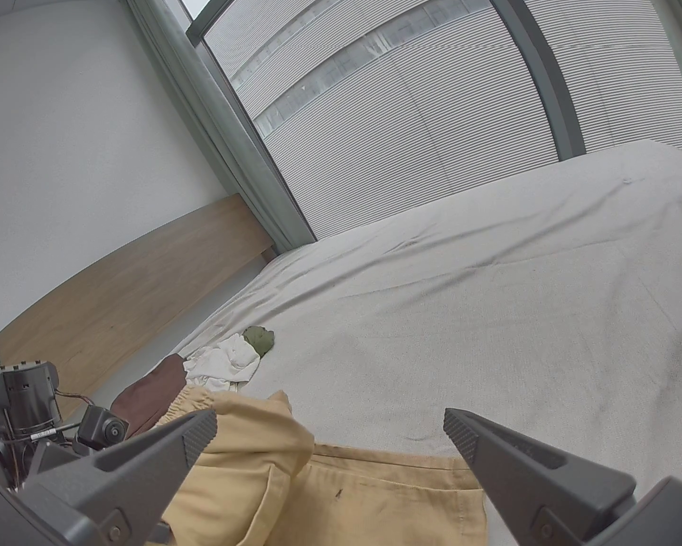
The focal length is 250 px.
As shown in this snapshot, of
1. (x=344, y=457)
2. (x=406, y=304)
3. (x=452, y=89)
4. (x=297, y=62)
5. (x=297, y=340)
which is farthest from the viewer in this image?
(x=297, y=62)

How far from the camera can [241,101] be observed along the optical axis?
1236mm

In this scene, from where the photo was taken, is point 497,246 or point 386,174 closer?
point 497,246

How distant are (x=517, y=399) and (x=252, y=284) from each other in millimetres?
1121

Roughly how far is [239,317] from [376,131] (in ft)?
3.287

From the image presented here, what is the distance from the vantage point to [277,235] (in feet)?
4.712

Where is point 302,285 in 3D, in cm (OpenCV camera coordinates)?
(-12.3, 3.9, 77.6)

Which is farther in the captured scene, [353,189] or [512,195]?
[353,189]

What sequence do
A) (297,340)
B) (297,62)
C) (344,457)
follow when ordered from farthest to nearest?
(297,62)
(297,340)
(344,457)

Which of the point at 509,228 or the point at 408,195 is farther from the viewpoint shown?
the point at 408,195

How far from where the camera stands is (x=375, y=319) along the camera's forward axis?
43.0 cm

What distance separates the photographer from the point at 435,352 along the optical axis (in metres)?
0.297

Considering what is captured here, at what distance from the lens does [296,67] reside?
3.445ft

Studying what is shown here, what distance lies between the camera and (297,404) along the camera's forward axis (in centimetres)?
33.0

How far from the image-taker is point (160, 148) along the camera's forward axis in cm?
106.9

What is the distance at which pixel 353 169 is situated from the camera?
120.2 centimetres

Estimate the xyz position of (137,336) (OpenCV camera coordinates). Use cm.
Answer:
(-79.7, 23.9, 76.9)

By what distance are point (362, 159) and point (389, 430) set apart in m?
1.179

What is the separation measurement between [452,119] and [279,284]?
1.005 meters

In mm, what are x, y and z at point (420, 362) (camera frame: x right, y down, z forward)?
(102, 112, 295)

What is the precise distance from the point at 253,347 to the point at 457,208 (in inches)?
28.36

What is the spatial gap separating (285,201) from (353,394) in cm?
122.3

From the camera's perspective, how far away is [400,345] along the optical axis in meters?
0.342
